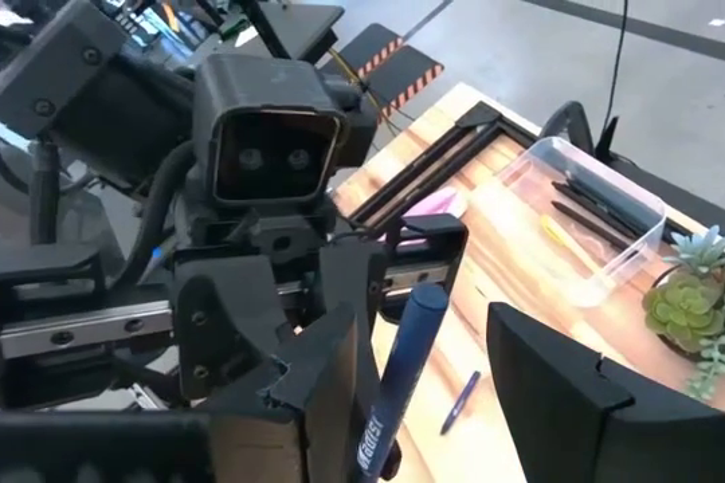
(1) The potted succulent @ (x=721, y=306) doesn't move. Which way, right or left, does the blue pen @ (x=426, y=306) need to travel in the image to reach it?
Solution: right
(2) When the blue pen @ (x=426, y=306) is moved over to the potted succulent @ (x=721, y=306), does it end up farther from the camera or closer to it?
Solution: farther
